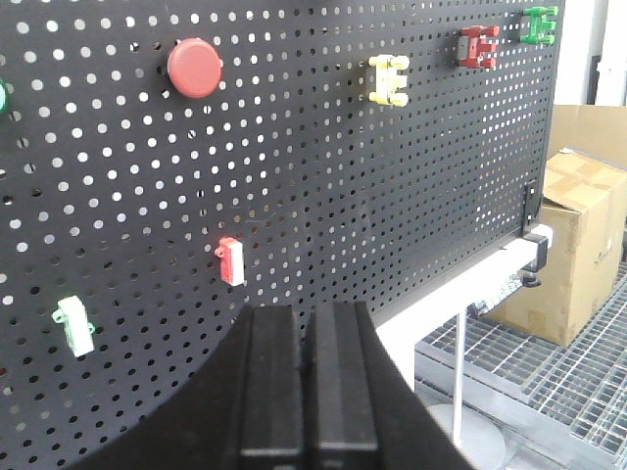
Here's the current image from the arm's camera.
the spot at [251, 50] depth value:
37.7 cm
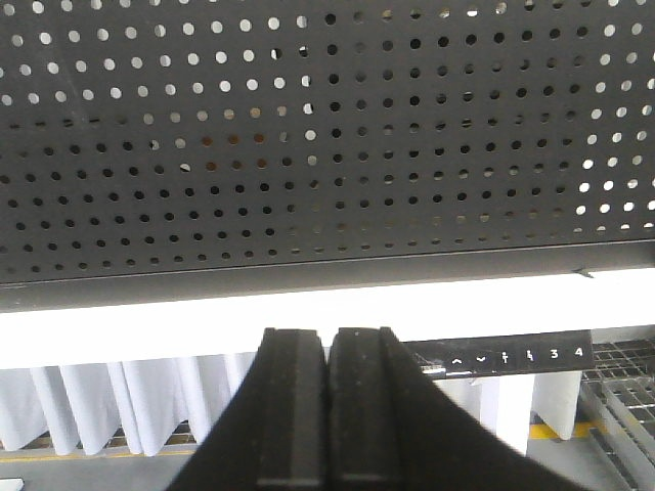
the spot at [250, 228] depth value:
33.7 cm
